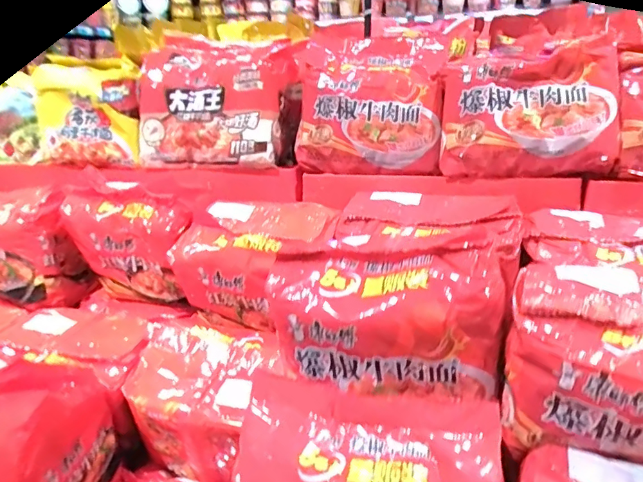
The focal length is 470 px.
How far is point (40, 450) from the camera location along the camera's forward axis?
1.355ft

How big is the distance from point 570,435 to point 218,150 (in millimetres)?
528

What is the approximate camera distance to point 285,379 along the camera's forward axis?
1.335 ft

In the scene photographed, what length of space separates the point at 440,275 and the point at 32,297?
59.4cm

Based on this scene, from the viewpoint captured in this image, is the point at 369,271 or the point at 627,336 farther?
the point at 369,271

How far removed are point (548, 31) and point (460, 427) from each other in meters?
0.94

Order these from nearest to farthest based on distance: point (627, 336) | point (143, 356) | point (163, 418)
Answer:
point (627, 336)
point (163, 418)
point (143, 356)

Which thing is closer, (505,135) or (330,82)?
(505,135)

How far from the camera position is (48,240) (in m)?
0.66

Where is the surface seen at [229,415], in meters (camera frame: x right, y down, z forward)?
(-0.093, 0.177, 0.480)

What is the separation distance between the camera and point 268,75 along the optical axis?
2.038 ft

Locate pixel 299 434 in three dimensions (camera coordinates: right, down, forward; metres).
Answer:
(-0.017, 0.151, 0.370)

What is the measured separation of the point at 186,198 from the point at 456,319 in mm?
391

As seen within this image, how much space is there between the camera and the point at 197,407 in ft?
1.62

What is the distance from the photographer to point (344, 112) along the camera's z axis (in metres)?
0.62

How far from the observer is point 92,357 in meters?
0.55

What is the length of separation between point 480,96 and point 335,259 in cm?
29.0

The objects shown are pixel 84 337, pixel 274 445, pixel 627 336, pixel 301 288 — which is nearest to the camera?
pixel 627 336

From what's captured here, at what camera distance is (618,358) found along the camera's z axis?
12.58 inches

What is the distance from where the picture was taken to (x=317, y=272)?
416mm

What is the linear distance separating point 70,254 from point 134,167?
16.2 centimetres

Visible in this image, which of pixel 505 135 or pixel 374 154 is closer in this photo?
pixel 505 135

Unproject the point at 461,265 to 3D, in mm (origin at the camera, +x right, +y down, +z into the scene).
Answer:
(111, 19, 377)
